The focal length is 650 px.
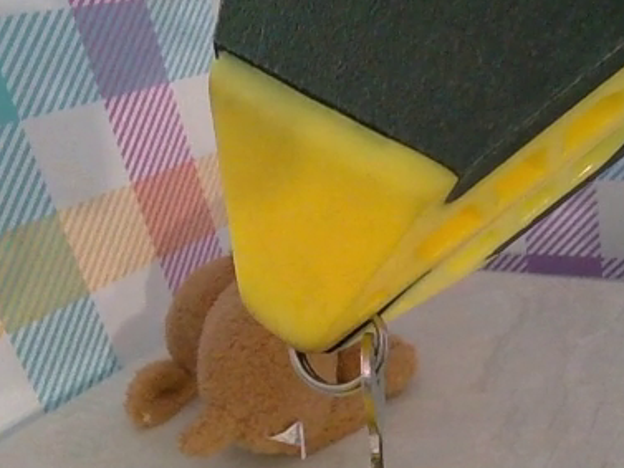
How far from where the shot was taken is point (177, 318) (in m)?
0.56

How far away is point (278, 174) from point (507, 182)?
1.12 inches

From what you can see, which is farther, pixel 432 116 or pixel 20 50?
pixel 20 50

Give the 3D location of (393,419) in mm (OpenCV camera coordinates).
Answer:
(61, 139, 474)

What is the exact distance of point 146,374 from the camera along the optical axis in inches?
21.85

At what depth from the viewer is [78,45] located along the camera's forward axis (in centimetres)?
67.2

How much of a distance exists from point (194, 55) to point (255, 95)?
73.8 cm

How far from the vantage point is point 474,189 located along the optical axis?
7.4 centimetres

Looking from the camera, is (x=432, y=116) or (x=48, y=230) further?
(x=48, y=230)

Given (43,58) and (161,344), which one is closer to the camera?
(43,58)

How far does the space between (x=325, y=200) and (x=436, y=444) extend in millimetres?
394

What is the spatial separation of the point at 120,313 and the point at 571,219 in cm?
49.8

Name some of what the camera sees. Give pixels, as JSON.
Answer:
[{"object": "small ring", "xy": [328, 369]}, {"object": "key", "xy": [374, 467]}]

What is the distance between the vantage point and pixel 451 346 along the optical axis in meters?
0.56

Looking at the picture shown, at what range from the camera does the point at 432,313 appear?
626mm

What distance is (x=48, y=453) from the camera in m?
0.55

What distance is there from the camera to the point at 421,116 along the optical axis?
0.230 feet

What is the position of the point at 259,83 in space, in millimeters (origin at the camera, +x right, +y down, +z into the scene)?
(-6, -17, 78)
